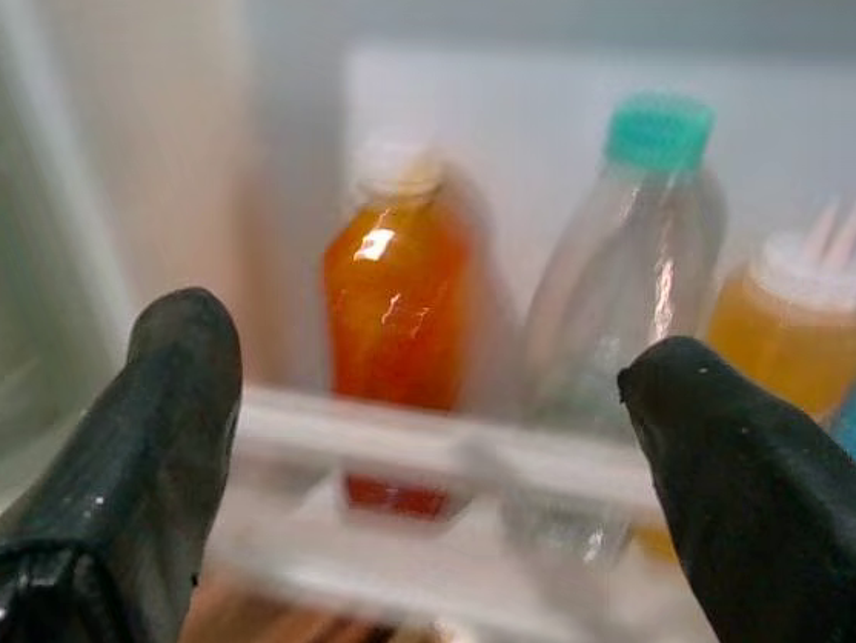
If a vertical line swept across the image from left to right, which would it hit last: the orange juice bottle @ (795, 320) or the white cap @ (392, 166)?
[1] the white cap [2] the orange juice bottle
2
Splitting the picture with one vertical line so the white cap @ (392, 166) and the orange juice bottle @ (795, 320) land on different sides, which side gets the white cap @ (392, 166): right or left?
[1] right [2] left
2
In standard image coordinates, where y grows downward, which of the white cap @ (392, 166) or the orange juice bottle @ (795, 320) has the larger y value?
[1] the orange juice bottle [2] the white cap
1
